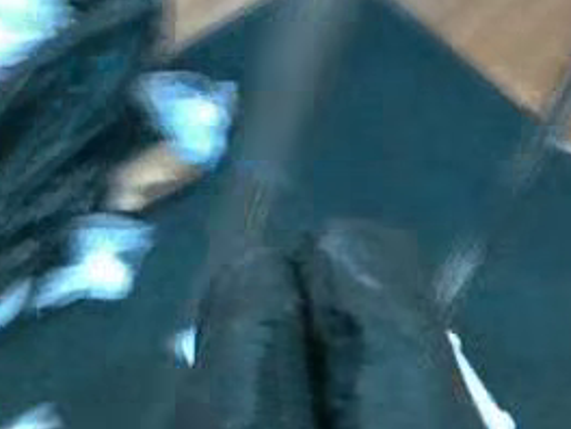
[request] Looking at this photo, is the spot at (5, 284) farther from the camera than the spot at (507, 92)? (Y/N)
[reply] N.
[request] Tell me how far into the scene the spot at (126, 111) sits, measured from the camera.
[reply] About 97.8 cm.
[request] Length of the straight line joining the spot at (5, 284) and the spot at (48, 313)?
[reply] About 6.8 cm.
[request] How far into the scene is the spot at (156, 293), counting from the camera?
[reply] About 96.9 cm.
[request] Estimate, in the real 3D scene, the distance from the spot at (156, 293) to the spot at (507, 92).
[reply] About 52.7 cm.
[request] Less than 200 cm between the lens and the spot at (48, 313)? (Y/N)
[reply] Y.
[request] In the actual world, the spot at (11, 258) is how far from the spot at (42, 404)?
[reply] About 14.8 cm.
